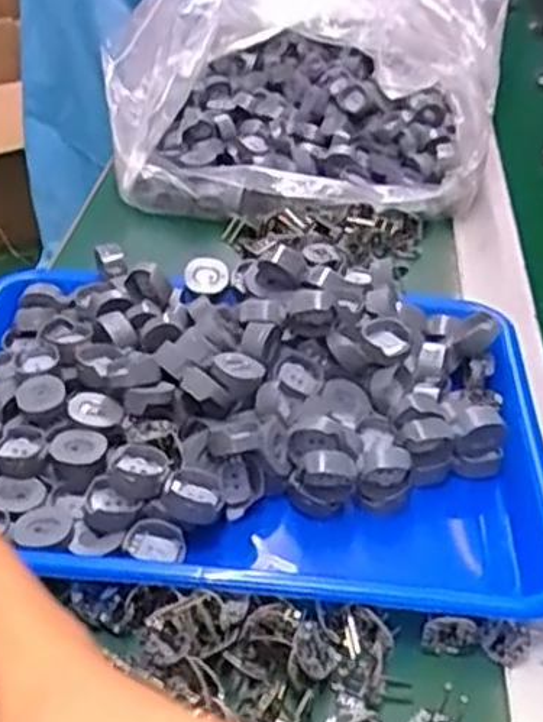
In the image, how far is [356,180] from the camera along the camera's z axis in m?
0.726

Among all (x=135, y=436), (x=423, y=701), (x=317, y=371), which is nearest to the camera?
(x=423, y=701)

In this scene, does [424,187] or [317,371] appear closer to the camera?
[317,371]

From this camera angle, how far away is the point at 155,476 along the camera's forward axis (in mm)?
438

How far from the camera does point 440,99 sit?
2.448 ft

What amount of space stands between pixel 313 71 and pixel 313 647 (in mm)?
557

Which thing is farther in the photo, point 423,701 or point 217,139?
point 217,139

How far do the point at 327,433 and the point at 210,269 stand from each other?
0.157 m

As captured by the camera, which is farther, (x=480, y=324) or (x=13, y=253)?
(x=13, y=253)

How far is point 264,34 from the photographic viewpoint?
0.833 metres

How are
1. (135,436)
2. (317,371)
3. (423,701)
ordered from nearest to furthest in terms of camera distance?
(423,701), (135,436), (317,371)

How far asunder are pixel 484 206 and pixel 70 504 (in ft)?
1.455

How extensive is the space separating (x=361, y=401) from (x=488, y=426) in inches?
2.84

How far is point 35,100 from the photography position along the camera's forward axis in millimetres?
1314

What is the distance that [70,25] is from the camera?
1197 mm

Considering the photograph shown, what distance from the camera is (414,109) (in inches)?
29.93

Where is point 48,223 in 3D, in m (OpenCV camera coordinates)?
(-0.344, -0.212, 1.410)

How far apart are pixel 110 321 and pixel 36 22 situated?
2.945 feet

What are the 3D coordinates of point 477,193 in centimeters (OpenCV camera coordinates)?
(16.7, -13.7, 75.1)

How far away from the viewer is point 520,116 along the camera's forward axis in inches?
40.79

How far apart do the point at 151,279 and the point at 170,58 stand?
0.295m

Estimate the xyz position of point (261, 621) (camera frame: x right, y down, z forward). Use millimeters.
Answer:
(-4, 111, 391)

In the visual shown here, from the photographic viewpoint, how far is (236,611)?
15.74 inches
